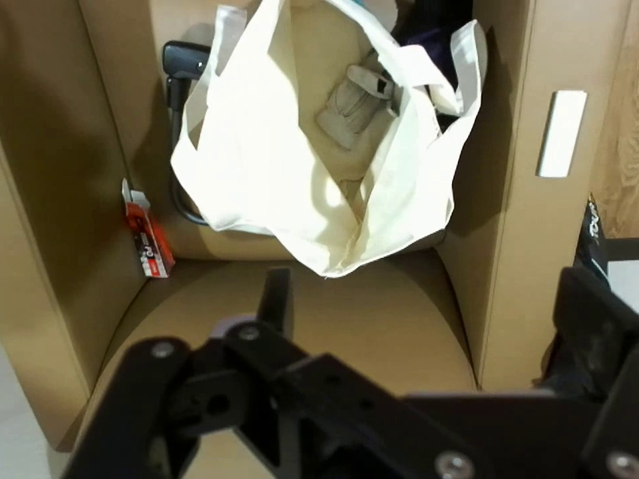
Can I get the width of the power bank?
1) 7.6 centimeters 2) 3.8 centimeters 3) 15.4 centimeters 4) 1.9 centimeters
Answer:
2
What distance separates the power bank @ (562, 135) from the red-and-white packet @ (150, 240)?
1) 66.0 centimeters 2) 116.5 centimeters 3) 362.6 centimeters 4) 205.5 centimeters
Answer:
1
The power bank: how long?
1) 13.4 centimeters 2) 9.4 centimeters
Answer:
2
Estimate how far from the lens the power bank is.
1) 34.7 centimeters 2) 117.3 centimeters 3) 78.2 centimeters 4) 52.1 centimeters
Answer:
4
